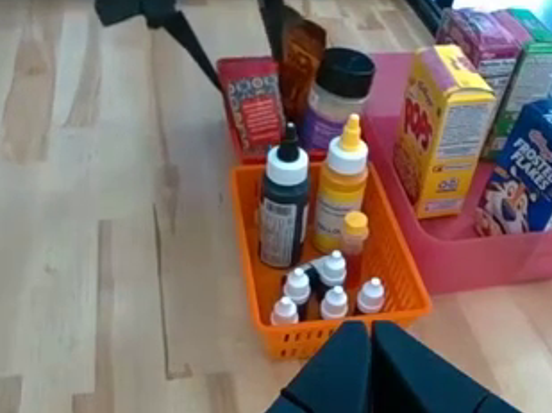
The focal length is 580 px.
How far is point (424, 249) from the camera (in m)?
0.408
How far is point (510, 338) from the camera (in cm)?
42.8
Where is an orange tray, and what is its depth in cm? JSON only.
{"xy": [295, 342], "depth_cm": 37.2}
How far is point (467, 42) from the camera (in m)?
0.480
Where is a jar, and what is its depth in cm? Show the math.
Location: (338, 93)
Endpoints: (317, 150), (354, 50)
Apparent size = sqrt((354 - 317)**2 + (150 - 50)**2) = 107 px
True size ~ 8.2 cm
Depth = focal length * true size / apparent size = 580 * 8.2 / 107 = 44.4 cm
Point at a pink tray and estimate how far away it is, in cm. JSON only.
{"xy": [465, 261], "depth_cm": 42.2}
